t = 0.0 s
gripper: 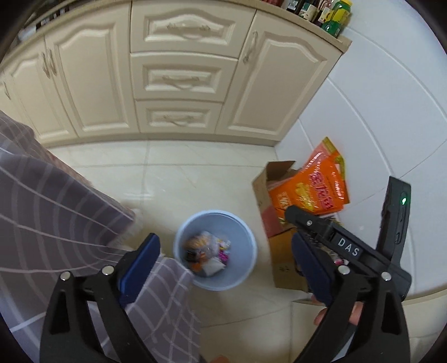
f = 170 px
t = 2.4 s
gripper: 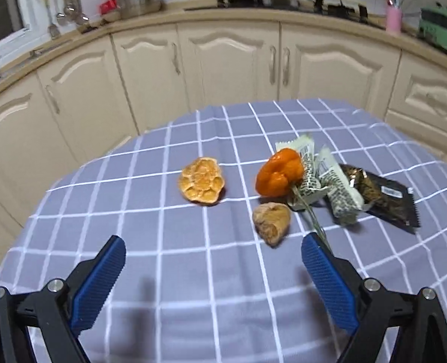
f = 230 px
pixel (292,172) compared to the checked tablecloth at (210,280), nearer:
checked tablecloth at (210,280)
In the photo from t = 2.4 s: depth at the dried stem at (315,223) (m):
0.154
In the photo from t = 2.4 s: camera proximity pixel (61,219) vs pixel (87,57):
pixel (61,219)
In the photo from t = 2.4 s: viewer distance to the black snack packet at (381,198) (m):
0.153
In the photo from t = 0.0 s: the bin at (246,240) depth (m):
0.548
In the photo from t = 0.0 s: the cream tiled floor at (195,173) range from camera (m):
0.873
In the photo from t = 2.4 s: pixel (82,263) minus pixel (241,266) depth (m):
-0.061
